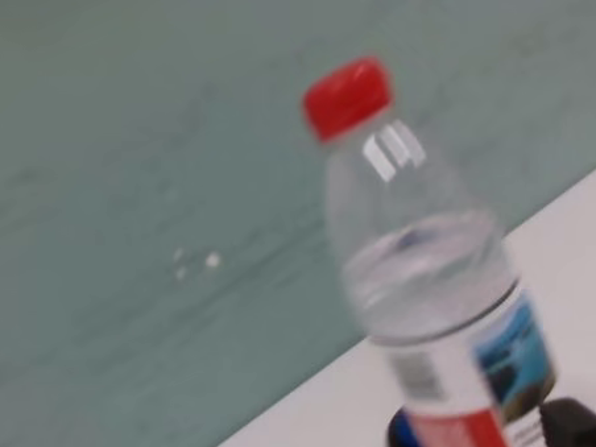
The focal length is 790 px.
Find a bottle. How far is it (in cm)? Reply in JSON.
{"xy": [435, 292], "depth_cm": 30.1}
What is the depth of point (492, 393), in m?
0.31
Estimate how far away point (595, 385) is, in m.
0.45
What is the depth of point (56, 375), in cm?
55.5
